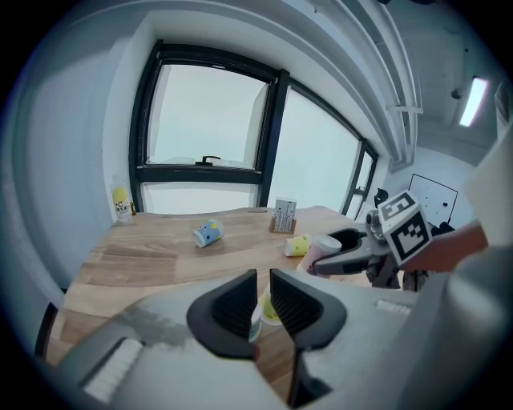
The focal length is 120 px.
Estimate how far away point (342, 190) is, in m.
1.661
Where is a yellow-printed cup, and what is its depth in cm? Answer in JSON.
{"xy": [294, 247], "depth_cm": 34.1}
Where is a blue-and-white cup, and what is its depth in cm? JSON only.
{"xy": [211, 231], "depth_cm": 34.6}
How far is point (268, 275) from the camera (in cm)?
28.6
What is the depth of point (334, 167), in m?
1.363
